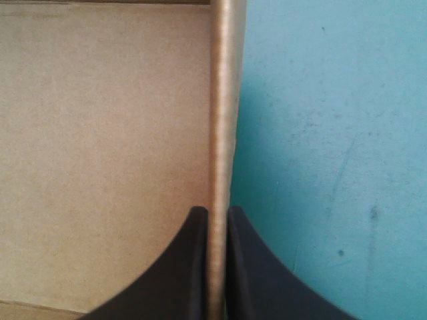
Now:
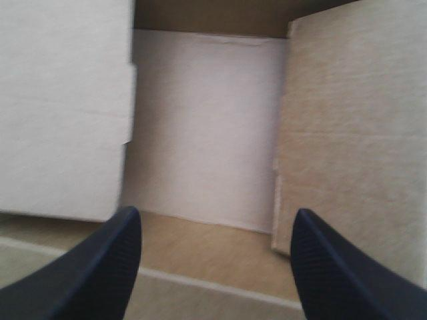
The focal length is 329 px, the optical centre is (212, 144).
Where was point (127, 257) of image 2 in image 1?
on the gripper
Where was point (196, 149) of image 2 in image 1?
out of view
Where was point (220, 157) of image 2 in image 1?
out of view
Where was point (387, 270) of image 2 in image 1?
on the gripper
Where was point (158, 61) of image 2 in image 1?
out of view
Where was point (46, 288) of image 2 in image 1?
on the gripper
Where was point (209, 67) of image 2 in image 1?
out of view
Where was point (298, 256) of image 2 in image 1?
on the gripper
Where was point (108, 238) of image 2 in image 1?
on the gripper
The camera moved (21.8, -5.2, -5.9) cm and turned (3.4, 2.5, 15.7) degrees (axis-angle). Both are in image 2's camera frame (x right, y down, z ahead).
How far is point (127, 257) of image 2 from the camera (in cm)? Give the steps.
Match in image 1: it moves with the camera, so can't triangulate
Depth by eye ~ 10.5 cm
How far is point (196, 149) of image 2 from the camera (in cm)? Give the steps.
Match in image 1: out of view, so can't triangulate
Depth by eye ~ 30.1 cm
